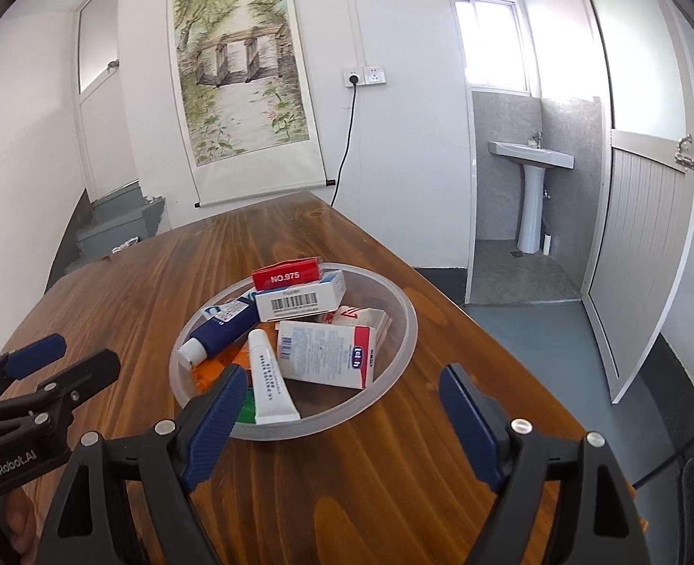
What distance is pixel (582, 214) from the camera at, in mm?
It's 1297 millimeters away.
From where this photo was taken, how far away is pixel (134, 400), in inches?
8.6 inches or so.
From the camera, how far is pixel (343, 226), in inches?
It's roughly 21.3 inches from the lens.
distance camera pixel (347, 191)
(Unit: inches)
Its depth is about 49.9 inches.
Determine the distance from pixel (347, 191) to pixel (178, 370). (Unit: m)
~1.173 meters
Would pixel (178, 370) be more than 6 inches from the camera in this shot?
yes
